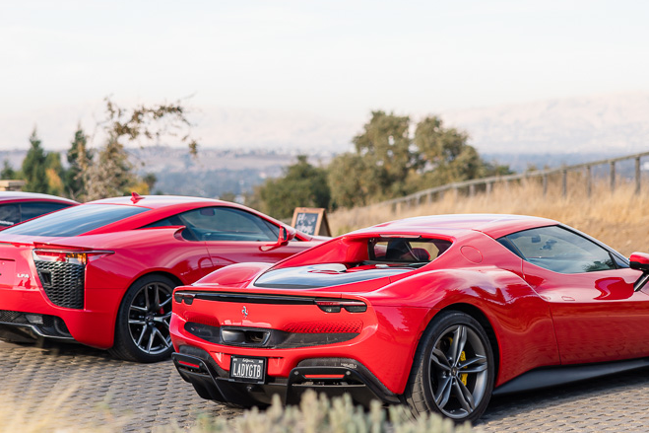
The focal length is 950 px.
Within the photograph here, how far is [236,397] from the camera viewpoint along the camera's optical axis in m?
6.19

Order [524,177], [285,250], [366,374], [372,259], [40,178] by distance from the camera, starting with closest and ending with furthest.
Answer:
[366,374] → [372,259] → [285,250] → [524,177] → [40,178]

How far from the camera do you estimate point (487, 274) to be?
633cm

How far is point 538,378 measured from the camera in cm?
655

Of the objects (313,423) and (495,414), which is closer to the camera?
(313,423)

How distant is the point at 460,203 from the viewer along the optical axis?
91.2 ft

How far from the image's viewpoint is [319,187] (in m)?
71.5

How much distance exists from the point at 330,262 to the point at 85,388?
2154 mm

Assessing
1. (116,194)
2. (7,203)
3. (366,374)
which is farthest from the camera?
(116,194)

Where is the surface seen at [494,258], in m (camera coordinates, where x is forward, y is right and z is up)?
(6.56, 1.16, -0.29)

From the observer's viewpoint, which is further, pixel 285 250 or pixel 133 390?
pixel 285 250

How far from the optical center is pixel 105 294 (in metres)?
7.86

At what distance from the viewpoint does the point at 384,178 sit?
190 ft

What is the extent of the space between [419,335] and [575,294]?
165 cm

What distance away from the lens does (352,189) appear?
195 ft

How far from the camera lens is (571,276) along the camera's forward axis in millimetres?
6924

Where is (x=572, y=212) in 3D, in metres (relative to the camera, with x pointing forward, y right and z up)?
(23.49, 6.03, 0.11)

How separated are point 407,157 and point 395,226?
168 ft

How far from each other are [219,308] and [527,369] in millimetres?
2103

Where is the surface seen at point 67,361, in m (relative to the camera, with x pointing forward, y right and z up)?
(8.40, -2.29, -1.29)

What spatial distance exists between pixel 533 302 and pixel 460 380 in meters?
0.84

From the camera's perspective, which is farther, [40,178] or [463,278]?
[40,178]

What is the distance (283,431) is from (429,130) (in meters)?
53.5
